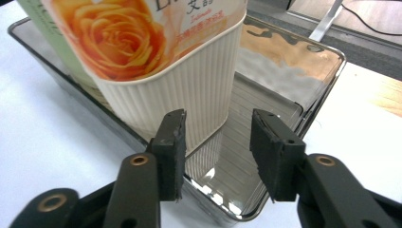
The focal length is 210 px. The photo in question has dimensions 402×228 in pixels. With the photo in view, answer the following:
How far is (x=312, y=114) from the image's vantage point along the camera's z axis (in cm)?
13.3

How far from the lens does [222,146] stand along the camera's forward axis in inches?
7.99

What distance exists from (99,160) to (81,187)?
27 millimetres

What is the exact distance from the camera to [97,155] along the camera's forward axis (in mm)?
202

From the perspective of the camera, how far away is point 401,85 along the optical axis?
264mm

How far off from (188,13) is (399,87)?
0.31 m

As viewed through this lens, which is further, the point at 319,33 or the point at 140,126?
the point at 319,33

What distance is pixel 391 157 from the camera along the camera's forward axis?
194 mm

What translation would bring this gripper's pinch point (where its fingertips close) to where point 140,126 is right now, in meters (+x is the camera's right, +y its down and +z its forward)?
(-0.047, 0.002, 0.018)

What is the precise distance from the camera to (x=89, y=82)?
0.507ft

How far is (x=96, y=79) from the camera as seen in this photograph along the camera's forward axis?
0.10 metres

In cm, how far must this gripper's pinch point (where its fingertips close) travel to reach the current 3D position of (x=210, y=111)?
5.7

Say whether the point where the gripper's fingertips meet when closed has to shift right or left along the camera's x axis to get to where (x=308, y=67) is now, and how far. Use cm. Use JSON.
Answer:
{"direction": "right", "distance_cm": 9.1}

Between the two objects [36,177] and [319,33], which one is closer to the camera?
[36,177]

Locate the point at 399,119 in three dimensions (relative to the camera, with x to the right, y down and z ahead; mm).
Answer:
(209, 7, 215)

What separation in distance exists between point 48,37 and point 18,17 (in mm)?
311

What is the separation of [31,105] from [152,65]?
8.85 inches

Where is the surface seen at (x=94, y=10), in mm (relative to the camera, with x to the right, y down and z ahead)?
(-35, -34, 68)

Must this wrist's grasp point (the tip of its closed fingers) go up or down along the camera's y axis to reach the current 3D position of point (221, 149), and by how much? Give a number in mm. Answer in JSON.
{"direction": "down", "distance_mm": 28}

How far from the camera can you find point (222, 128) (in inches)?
8.40

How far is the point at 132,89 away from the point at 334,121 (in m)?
0.21

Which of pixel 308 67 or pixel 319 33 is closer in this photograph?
pixel 308 67

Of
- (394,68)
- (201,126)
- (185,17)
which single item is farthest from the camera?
(394,68)

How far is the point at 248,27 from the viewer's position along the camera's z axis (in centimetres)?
20.2

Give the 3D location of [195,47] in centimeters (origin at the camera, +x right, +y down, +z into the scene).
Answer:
(-0.3, -3.4, 10.7)

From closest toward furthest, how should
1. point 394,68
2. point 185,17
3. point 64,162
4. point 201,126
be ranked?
point 185,17 < point 201,126 < point 64,162 < point 394,68

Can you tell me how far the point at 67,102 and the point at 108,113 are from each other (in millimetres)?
138
